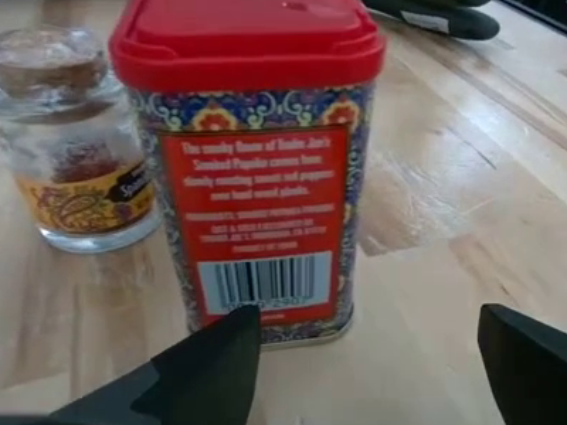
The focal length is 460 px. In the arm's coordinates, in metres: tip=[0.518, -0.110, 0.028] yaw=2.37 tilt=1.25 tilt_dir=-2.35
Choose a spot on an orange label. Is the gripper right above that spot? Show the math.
Orange label: pixel (88, 204)
Spot straight below the gripper: (372, 377)
Offset right in the image ≈ -0.084 m
Offset up in the image ≈ 0.042 m
Image right, in the arm's axes = (cos(yaw), sin(yaw)) = (cos(2.37), sin(2.37)) = (-0.717, 0.697)
Image up, in the arm's axes = (-sin(yaw), cos(yaw)) = (-0.697, -0.717)
Move = offset right * image right + offset up * image up = -0.084 * (-0.717, 0.697) + 0.042 * (-0.697, -0.717) = (0.031, -0.089) m
Goal = tip + move = (0.518, -0.110) + (0.031, -0.089) = (0.549, -0.199) m
Length of the move = sqrt(0.031^2 + (-0.089)^2) = 0.094 m
Lined up (within 0.02 m)? 0.094 >= 0.02, so no
